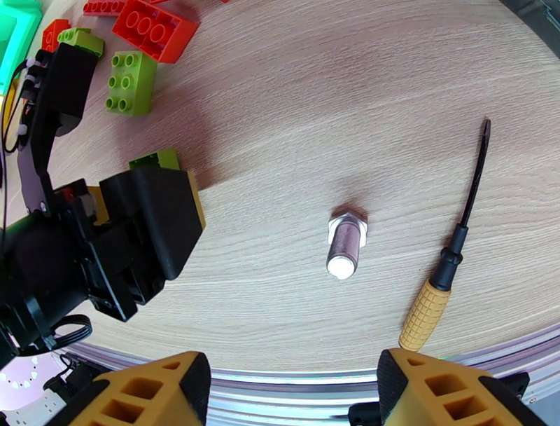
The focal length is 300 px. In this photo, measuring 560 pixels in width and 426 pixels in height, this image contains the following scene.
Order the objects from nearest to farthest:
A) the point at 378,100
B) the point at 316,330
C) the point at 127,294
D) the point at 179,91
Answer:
the point at 127,294 < the point at 378,100 < the point at 179,91 < the point at 316,330

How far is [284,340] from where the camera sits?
229mm

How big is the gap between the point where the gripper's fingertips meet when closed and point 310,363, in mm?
162

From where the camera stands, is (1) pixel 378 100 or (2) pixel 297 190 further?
(2) pixel 297 190

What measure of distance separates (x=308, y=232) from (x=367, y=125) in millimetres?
76

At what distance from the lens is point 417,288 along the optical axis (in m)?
0.182

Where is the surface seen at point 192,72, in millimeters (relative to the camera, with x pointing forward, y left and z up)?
(169, 65, 98)

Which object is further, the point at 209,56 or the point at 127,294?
the point at 209,56

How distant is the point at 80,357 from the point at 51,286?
1.724ft

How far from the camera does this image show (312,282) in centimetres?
20.1

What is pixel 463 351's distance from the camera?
190 mm

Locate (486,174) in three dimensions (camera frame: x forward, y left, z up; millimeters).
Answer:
(144, -118, 27)

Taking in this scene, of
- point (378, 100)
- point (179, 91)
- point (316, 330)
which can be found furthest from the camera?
point (316, 330)

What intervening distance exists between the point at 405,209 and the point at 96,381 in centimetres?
17.2

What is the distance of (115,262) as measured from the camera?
0.356ft

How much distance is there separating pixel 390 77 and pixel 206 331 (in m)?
0.252

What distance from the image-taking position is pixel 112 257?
10.7 centimetres

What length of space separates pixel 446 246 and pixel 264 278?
128mm

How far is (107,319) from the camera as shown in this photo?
12.13 inches

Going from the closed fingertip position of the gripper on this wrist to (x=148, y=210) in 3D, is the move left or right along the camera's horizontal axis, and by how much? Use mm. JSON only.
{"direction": "left", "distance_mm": 68}

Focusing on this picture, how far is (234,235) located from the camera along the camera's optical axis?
8.04 inches

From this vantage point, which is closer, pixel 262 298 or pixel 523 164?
pixel 523 164

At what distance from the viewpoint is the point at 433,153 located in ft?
0.493

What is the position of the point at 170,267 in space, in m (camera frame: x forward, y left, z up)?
(0.138, 0.060, -0.023)

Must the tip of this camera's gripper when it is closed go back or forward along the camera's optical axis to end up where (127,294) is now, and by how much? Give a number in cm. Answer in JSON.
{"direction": "forward", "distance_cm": 2.4}

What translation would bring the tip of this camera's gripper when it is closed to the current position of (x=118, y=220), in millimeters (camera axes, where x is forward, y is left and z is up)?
(30, 82, 49)

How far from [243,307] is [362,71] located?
19.0 centimetres
